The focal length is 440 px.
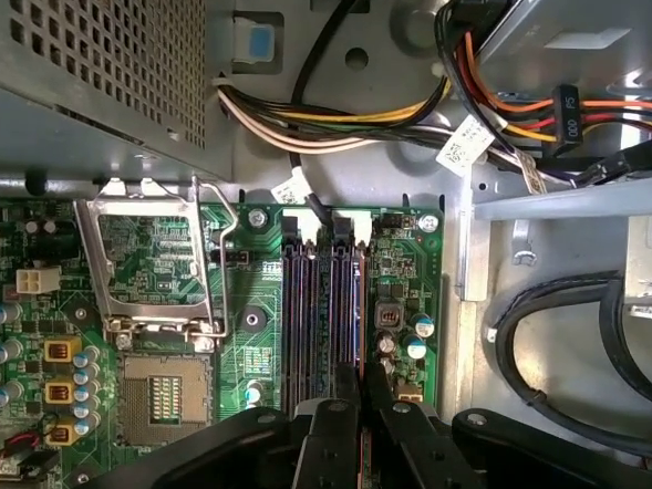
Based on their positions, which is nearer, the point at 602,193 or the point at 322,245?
the point at 602,193

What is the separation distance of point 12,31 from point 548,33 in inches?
4.92

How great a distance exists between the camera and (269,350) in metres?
0.188

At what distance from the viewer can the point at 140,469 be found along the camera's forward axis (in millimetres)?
83

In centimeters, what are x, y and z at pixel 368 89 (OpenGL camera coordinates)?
(1.8, 6.7, -19.1)

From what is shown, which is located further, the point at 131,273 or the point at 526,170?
the point at 131,273

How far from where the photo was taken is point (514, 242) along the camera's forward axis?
197 millimetres

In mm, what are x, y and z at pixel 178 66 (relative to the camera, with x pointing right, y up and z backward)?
(-43, 52, -128)

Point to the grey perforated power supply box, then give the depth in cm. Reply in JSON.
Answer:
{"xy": [97, 53], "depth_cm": 8.4}

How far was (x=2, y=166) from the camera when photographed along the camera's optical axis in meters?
0.163

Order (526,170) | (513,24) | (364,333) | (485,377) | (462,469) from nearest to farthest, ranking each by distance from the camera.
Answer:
1. (462,469)
2. (513,24)
3. (526,170)
4. (364,333)
5. (485,377)

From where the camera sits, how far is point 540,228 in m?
0.198

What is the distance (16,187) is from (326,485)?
0.194 metres

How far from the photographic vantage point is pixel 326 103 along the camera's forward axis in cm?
19.2

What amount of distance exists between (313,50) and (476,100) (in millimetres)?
77

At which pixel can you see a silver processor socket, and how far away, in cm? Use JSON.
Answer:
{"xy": [164, 274], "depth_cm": 18.7}

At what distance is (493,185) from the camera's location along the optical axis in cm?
18.7

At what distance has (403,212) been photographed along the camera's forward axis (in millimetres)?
184

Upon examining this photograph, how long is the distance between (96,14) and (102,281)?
0.387 ft
